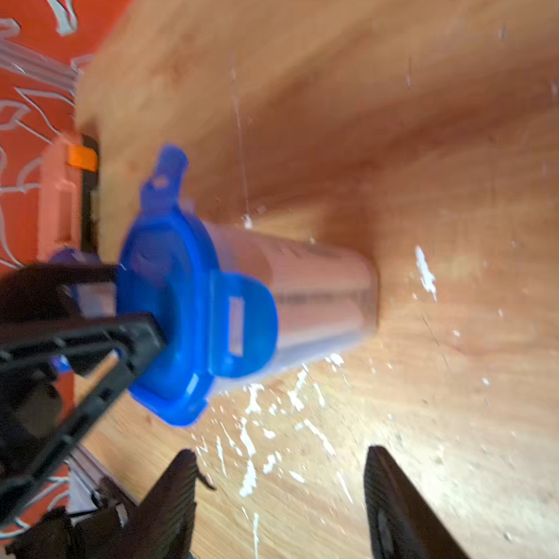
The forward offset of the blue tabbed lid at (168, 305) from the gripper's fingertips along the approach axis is 2.1 in.
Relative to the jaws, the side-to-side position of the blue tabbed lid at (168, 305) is 1.9 in left.
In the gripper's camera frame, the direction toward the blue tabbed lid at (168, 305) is up.
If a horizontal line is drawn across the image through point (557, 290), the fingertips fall below it.
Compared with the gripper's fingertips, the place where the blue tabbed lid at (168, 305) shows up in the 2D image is higher.
